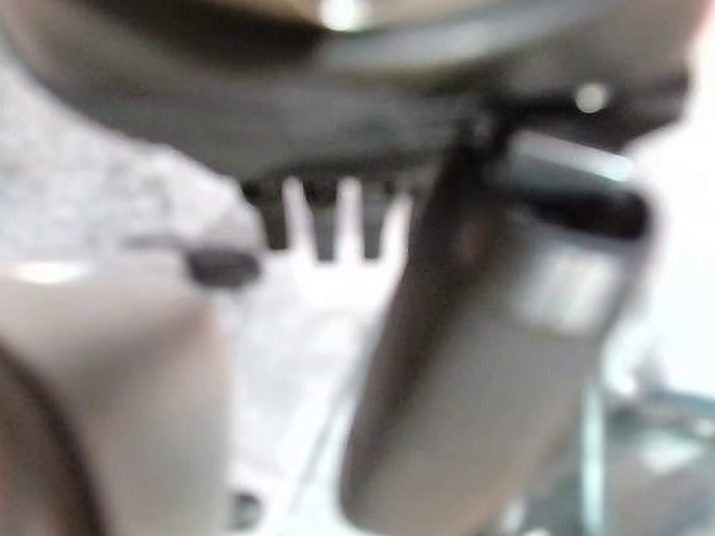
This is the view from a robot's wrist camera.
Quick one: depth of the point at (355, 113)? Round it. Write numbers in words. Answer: Six centimetres.
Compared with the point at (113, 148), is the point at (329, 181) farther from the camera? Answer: No.
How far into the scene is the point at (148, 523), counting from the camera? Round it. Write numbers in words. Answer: Seven centimetres.
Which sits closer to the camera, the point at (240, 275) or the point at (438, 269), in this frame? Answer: The point at (438, 269).
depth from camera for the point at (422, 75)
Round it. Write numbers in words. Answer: Five centimetres.
